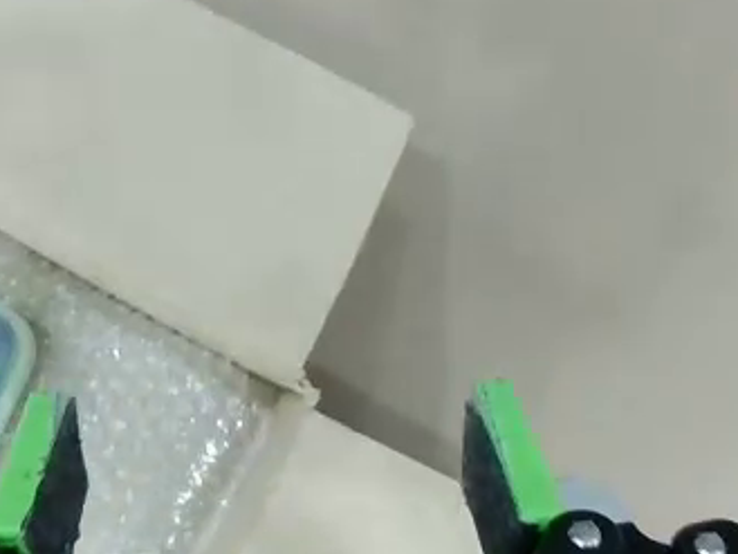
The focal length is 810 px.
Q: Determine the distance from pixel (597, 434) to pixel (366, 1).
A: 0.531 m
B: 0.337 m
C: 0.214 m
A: C
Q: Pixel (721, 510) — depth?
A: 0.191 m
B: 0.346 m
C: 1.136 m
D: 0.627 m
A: B
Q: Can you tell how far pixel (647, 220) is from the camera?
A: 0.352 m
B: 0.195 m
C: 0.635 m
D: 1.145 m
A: A
